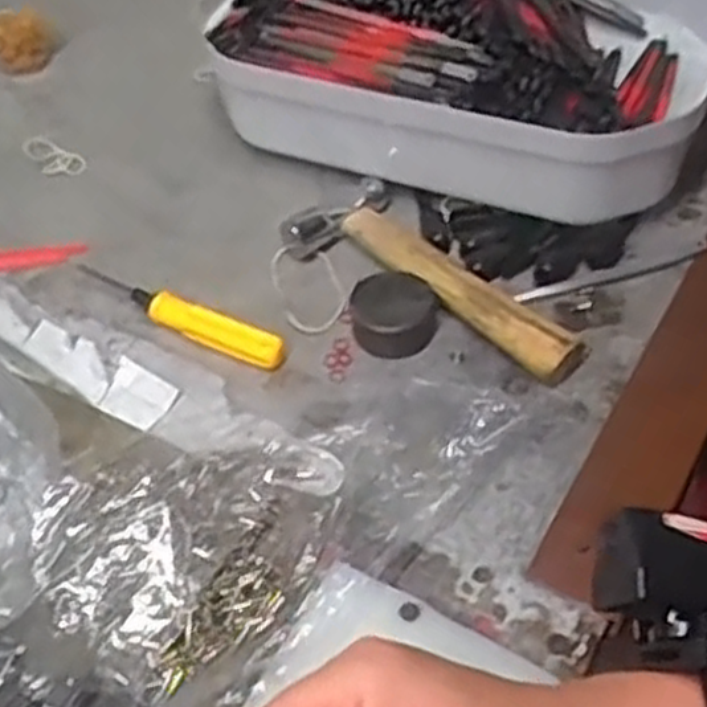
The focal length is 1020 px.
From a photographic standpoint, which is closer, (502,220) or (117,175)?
(502,220)

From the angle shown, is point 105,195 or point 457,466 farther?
point 105,195

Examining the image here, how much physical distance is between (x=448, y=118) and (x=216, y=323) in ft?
0.472

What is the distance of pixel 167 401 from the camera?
460 millimetres

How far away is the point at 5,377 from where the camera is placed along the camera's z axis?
1.384ft

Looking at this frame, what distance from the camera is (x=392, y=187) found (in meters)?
0.535

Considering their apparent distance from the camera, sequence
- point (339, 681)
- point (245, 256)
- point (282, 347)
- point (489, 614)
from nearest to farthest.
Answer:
point (339, 681)
point (489, 614)
point (282, 347)
point (245, 256)

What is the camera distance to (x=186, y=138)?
58.6 cm

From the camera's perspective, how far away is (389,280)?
0.481 meters

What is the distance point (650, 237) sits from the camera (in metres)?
0.516

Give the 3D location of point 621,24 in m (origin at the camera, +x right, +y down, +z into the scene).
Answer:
(0.164, -0.201, 0.617)

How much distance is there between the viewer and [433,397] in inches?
17.55

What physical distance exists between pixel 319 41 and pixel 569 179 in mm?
162

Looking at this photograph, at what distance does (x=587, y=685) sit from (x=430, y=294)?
0.671 feet

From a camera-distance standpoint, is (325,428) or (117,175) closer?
(325,428)

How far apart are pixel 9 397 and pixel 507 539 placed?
20.9 cm

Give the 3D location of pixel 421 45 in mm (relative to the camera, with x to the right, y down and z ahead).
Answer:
(36, -163, 535)

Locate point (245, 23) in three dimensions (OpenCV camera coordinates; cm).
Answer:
(-6.0, -18.4, 56.4)

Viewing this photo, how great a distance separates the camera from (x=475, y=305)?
1.536 feet

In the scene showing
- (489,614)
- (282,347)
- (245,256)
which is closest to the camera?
(489,614)

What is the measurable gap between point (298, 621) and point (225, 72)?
287 millimetres

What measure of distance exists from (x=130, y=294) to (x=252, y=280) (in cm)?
6.0

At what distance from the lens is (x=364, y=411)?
17.46 inches
